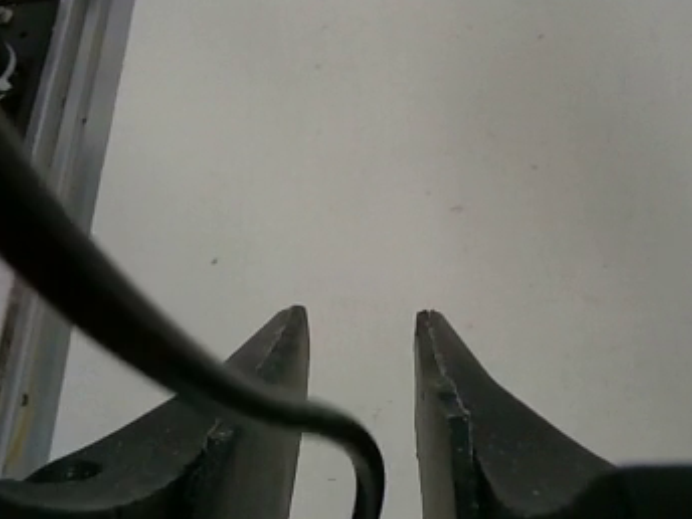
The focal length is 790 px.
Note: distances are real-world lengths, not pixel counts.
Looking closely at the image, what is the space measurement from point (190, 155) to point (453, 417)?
1.281 feet

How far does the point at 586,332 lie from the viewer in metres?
0.336

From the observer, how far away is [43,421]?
392 millimetres

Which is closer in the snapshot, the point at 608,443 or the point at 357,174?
the point at 608,443

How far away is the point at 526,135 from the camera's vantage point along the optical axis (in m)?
0.405

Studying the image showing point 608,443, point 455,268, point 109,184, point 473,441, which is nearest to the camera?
point 473,441

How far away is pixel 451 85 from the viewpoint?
1.437ft

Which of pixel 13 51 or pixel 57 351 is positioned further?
pixel 13 51

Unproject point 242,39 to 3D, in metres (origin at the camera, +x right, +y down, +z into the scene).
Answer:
(-0.066, -0.142, 0.509)

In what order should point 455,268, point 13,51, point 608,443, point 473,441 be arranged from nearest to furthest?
point 473,441 → point 608,443 → point 455,268 → point 13,51

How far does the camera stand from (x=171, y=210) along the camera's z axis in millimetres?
441

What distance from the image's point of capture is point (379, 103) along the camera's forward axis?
44.4 cm

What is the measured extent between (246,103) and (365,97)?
74 millimetres

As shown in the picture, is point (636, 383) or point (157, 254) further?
point (157, 254)

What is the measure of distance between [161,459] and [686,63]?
1.310 ft

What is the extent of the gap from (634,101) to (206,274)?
9.38 inches

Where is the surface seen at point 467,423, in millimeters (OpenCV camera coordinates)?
(14, 19, 91)

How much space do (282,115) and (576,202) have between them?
0.589 ft

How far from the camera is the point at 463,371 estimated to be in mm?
111

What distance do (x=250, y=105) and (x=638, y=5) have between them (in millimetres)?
232

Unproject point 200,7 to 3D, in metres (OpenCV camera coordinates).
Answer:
(-0.099, -0.173, 0.541)

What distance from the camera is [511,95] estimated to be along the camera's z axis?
422 mm

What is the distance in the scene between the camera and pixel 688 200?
35.8 centimetres
